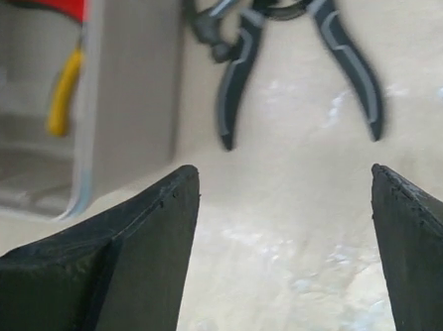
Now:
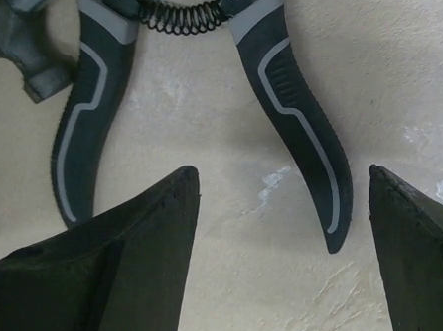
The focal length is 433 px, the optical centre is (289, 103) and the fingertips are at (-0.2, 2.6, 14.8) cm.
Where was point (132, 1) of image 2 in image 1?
[264, 8]
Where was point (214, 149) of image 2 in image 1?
[303, 84]
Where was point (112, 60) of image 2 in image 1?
[252, 35]
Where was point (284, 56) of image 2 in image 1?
[336, 19]
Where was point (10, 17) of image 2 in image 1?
[208, 19]
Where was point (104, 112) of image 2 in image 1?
[247, 64]
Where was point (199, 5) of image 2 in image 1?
[293, 4]
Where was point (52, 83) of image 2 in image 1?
[222, 50]
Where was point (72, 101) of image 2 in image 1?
[231, 61]
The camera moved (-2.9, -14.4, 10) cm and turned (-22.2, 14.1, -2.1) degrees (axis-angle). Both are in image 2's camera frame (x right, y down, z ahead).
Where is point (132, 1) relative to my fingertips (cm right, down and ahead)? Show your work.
In image 1: (264, 8)
Lens distortion: small
Corrected for the turn = (264, 8) rotated by (22.2, -14.1, 2.1) degrees = (144, -211)
Shift in y = -211 - 1 = -212 px
Pixels from centre = -211 - 103 = -314 px
Depth = (focal length · move down - pixels from centre · move ahead) / shift = (433 · (-14.4) - (-314) · 10) / (-212) = (-6235.2 - (-3140)) / (-212) = -3095.2 / (-212) = 14.6 cm
Right of the camera = (x - centre x) · depth / focal length = (132 - 289) · 14.6 / 433 = -5.3 cm
Down from the camera = (y - centre y) · depth / focal length = (1 - 103) · 14.6 / 433 = -3.4 cm
From the fingertips = (right, down, depth) - fingertips = (-5.3, -3.4, 14.6) - (-0.2, 2.6, 14.8) = (-5.1, -6.0, -0.2) cm
Would closing now pinch that exact spot? no
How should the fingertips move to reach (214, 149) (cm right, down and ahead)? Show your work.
In image 1: (303, 84)
Lens distortion: small
Corrected for the turn = (303, 84) rotated by (22.2, -14.1, 2.1) degrees = (194, -101)
Shift in y = -101 - 149 = -250 px
Pixels from centre = -101 - 103 = -204 px
Depth = (focal length · move down - pixels from centre · move ahead) / shift = (433 · (-14.4) - (-204) · 10) / (-250) = (-6235.2 - (-2040)) / (-250) = -4195.2 / (-250) = 16.8 cm
Right of the camera = (x - centre x) · depth / focal length = (214 - 289) · 16.8 / 433 = -2.9 cm
Down from the camera = (y - centre y) · depth / focal length = (149 - 103) · 16.8 / 433 = 1.8 cm
From the fingertips = (right, down, depth) - fingertips = (-2.9, 1.8, 16.8) - (-0.2, 2.6, 14.8) = (-2.7, -0.8, 2.0) cm
Would closing now pinch that exact spot? no
